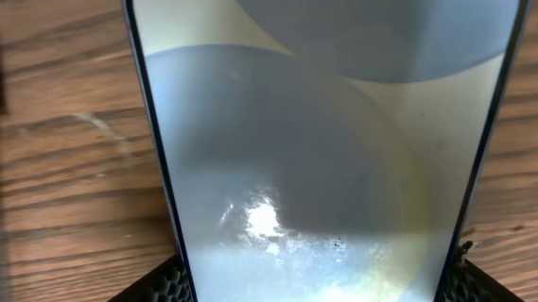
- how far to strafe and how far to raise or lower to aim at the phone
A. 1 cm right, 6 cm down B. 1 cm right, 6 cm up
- B.
